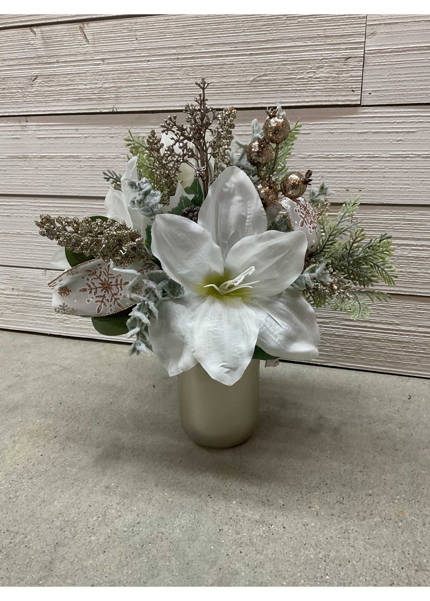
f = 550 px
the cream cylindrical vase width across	9.6cm
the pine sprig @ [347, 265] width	9.9cm
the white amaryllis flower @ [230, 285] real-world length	21.0cm
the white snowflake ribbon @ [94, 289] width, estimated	5.8cm
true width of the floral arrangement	35.8cm
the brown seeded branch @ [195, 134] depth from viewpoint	54.6cm
